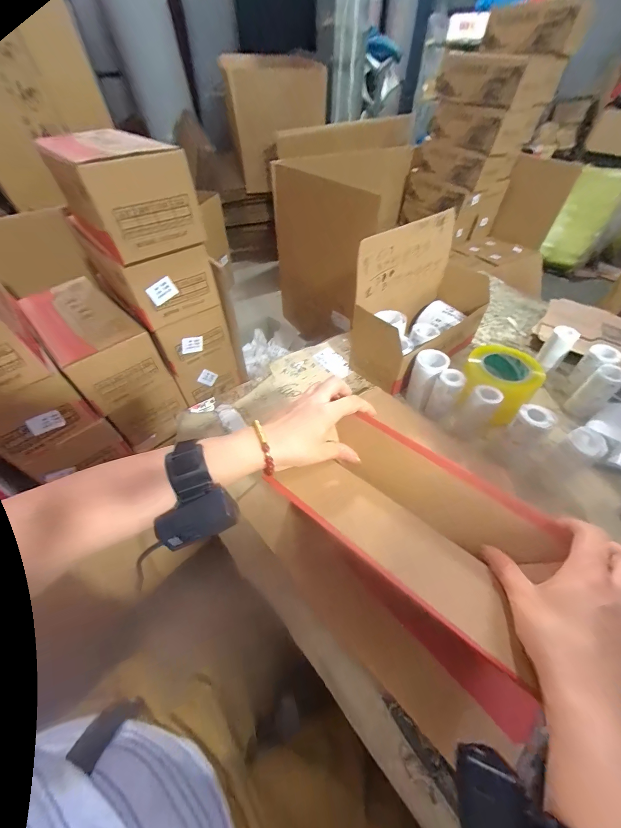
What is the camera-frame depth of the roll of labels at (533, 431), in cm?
48.8
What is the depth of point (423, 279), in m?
0.55
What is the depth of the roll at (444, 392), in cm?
54.8
